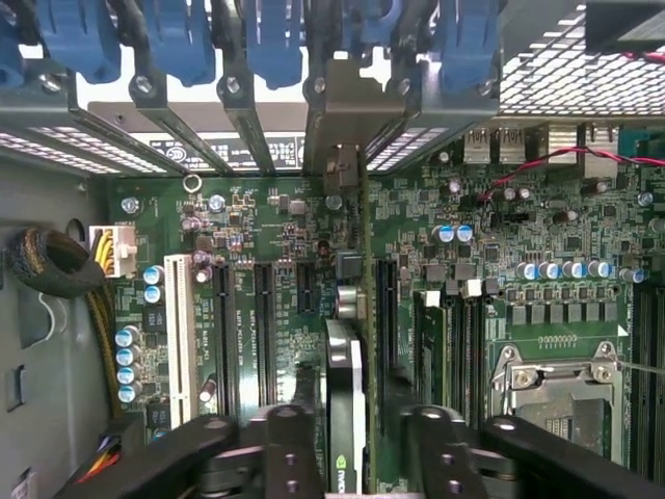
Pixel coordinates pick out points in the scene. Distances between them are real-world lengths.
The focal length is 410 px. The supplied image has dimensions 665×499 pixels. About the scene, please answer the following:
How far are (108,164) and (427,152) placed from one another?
12.8 centimetres

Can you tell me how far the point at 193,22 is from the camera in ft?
0.27

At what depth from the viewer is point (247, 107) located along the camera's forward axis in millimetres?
98

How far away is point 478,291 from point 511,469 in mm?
114

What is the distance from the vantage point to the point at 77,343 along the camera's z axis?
0.593ft

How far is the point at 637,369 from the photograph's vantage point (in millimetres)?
221

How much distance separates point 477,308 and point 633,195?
0.358 feet

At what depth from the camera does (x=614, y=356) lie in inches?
8.81

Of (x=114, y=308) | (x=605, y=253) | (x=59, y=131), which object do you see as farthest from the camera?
(x=605, y=253)

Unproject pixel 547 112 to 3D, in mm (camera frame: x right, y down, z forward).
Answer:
(93, -61, 175)

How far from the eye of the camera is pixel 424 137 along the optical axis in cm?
12.8

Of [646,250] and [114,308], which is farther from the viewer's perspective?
[646,250]

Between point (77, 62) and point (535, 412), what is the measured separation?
0.25 meters

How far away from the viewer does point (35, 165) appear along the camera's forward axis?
15.2 centimetres

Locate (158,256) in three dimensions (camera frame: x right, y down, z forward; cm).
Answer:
(-8.5, 0.1, 20.1)

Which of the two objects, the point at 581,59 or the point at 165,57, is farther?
the point at 581,59

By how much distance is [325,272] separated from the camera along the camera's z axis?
0.683 ft

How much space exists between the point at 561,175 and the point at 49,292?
23.2cm

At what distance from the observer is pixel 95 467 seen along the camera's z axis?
0.17 metres

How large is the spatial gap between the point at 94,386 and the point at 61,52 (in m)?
0.16

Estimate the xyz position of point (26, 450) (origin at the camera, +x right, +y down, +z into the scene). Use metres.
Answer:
(-0.111, 0.071, 0.147)

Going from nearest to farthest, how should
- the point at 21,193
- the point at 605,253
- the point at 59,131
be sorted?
the point at 59,131 → the point at 21,193 → the point at 605,253
